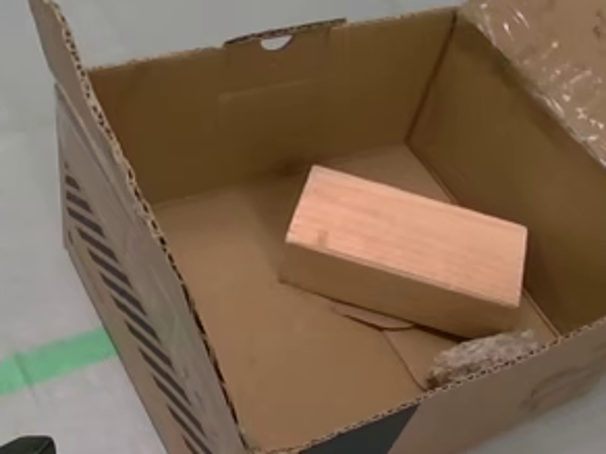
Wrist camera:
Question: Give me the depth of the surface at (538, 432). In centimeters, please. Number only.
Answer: 42.1

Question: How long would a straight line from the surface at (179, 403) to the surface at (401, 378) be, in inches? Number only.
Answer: 5.5

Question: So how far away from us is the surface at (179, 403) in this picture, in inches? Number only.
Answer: 12.8

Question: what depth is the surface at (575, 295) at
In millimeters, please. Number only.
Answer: 445

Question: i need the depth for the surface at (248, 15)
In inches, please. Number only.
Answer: 24.2

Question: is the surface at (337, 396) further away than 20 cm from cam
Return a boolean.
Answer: True

